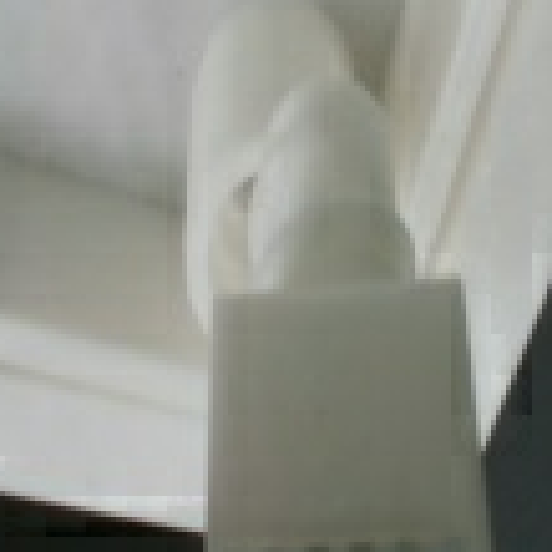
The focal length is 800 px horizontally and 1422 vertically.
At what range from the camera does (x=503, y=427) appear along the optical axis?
7.87 inches

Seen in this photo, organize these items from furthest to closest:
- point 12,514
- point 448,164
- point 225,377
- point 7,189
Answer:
point 12,514
point 7,189
point 448,164
point 225,377

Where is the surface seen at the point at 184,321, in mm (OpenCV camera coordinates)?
(-18, 5, 154)

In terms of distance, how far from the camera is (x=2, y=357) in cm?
14.6

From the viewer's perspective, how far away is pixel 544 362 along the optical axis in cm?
19.1

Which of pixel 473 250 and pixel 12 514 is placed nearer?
pixel 473 250

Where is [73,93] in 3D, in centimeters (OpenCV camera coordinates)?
(-3.9, -2.0, 15.5)

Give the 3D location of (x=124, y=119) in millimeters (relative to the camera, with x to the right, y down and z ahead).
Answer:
(-30, -17, 158)

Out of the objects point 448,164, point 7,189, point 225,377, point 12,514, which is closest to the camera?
point 225,377

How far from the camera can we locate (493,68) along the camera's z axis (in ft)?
0.408

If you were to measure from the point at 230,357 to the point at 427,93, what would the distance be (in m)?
0.062

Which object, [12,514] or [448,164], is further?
[12,514]

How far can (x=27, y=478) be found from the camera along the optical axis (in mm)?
160

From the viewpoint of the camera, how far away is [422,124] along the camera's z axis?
0.132 meters

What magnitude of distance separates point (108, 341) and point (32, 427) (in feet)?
0.065

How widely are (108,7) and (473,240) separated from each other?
70mm

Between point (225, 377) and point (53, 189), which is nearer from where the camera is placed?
point (225, 377)

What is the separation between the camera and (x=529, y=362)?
0.627 ft

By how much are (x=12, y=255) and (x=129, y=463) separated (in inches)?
1.25

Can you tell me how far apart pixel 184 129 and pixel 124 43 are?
0.051ft

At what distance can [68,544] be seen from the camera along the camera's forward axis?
21.2cm

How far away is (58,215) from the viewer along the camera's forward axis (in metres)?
0.158
